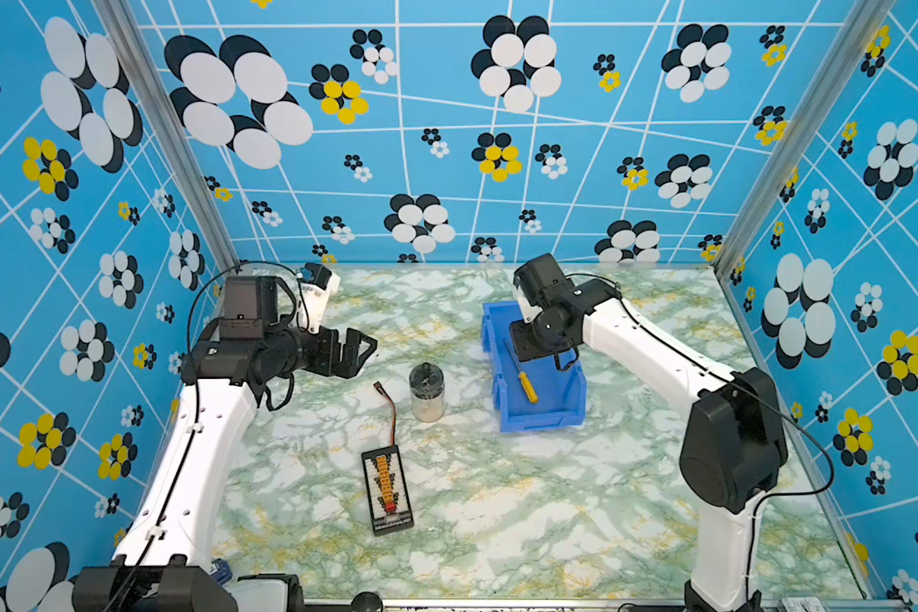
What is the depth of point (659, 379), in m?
0.575
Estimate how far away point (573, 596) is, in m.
0.785
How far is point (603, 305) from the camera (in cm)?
65.1
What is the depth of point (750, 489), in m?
0.532
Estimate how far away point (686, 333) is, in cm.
109.6
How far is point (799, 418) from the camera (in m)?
1.003
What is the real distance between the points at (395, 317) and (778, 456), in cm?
76.5
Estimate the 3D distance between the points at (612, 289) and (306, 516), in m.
0.615
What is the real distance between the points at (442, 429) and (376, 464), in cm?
14.0
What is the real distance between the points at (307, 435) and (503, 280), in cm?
55.4
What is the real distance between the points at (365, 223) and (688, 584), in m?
0.907
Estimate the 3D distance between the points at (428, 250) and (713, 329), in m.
0.662
